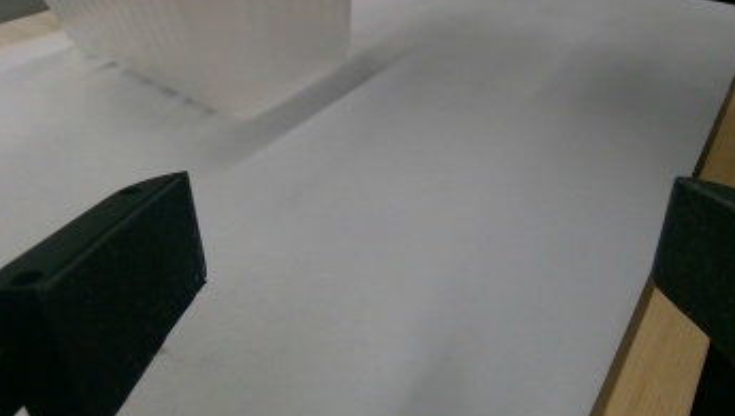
Range to the white sheet at x=456, y=210? Reply in plain English.
Answer:
The camera is separated from the white sheet at x=456, y=210 by 24.4 centimetres.
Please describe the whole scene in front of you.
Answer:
A pale white or grey sheet covers most of the view, with light wood showing along its edge on the right. A white ribbed container sits on the sheet towards the upper left and casts a soft shadow. My two dark gripper fingers reach in from the left and right sides.
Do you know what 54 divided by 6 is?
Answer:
54 divided by 6 is 9.
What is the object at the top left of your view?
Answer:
A white ribbed container
Judging from the image, how far is the tub at x=222, y=18 from the white sheet at x=456, y=210? Reply in plain English.
Answer:
The 3D distance between the tub at x=222, y=18 and the white sheet at x=456, y=210 comes to 17.1 centimetres.
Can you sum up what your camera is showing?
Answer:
My two dark gripper fingers are over a pale sheet on a wooden surface, with a white ribbed container near the top.
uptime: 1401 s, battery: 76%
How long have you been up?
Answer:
I've been up for 1401 seconds.
